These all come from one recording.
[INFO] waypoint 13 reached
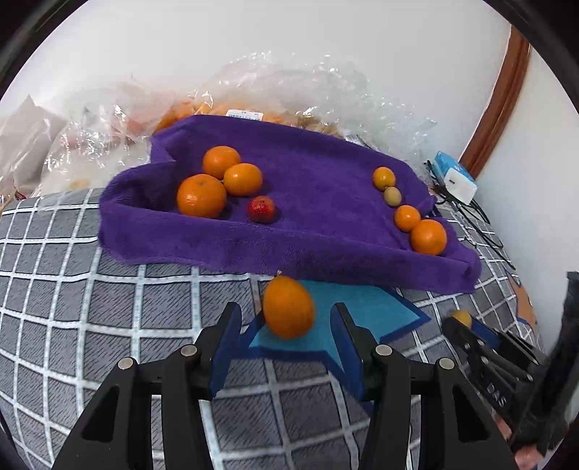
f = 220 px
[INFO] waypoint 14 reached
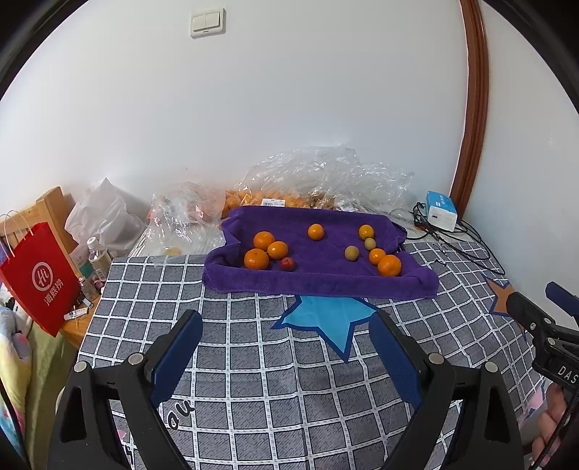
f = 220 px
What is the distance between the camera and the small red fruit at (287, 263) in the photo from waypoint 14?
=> 36.2 cm
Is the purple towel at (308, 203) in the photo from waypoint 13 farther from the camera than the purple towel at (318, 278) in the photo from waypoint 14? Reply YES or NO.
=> NO
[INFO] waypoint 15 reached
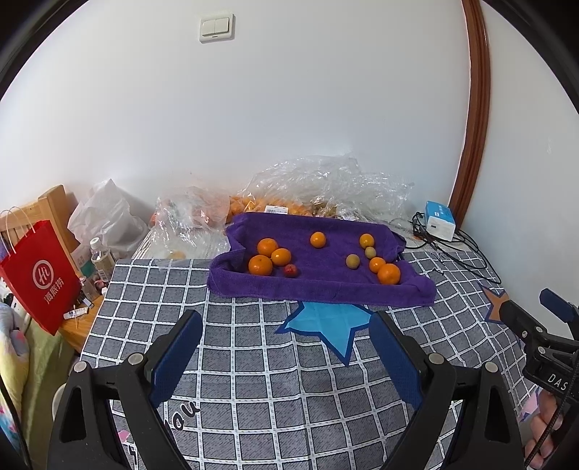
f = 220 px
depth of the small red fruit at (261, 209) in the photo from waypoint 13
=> 17.6 cm
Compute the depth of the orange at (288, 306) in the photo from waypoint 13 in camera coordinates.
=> 12.4 cm
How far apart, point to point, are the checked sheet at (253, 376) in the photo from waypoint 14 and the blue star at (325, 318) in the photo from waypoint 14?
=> 13.0 cm
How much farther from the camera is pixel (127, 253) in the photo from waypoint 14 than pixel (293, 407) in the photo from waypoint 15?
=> 30.4 cm
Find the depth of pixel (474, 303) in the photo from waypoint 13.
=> 19.4 cm
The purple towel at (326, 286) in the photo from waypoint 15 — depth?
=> 32.9 cm
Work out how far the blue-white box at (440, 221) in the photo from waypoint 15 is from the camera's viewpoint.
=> 50.5 cm
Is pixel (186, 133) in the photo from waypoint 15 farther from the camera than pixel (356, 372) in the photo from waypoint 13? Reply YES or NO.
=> YES
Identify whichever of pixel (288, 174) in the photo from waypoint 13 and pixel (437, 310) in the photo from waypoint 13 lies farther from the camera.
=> pixel (288, 174) in the photo from waypoint 13
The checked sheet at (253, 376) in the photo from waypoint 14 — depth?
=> 23.0 cm
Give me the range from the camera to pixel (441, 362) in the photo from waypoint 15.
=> 6.3 cm
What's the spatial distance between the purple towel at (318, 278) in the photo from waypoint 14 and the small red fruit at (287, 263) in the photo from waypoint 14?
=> 6.5 cm
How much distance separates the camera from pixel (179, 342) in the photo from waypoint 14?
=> 8.1 cm
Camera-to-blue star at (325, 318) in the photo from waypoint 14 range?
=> 30.3 cm
